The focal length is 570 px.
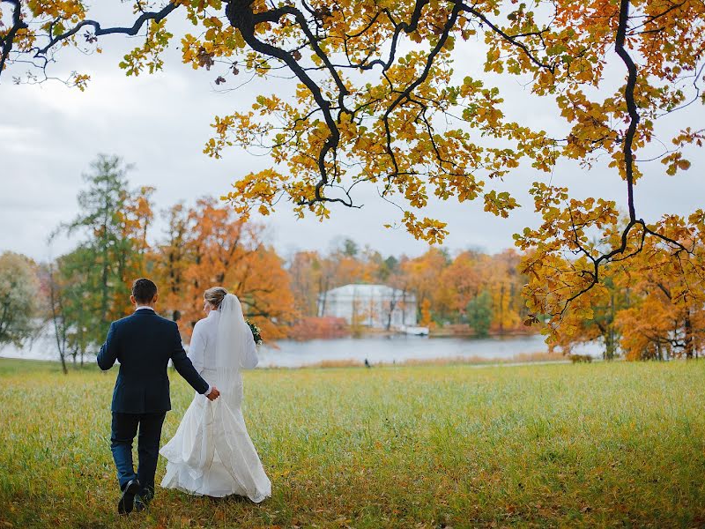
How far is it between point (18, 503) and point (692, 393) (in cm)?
1077

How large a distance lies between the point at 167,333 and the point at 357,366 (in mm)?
30678

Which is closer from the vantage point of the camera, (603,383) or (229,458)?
(229,458)

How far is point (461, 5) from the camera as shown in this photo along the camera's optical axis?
19.9ft

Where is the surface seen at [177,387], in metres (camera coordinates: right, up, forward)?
(-4.61, -3.24, 15.24)

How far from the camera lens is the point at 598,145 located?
6.15 m

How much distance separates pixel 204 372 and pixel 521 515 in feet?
10.9

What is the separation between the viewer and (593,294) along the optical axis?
570 centimetres

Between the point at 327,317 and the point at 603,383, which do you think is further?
the point at 327,317

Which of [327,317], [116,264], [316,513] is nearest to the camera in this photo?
[316,513]

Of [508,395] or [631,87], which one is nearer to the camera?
[631,87]

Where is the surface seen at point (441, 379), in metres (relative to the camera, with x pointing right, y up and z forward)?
(2.46, -3.20, 15.89)

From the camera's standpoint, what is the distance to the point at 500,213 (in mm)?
6616

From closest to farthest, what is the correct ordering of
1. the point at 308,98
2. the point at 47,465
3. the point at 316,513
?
the point at 316,513, the point at 47,465, the point at 308,98

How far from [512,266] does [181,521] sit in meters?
61.3

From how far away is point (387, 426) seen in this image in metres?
8.68

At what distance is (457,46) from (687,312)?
20.1m

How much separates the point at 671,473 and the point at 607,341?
29903 millimetres

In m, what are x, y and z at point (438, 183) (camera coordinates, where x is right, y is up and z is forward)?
(1.14, 1.07, 7.61)

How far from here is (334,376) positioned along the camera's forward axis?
20006 millimetres

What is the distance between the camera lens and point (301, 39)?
7.89 m

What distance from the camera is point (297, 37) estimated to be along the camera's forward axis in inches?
311

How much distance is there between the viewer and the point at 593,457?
6.59m
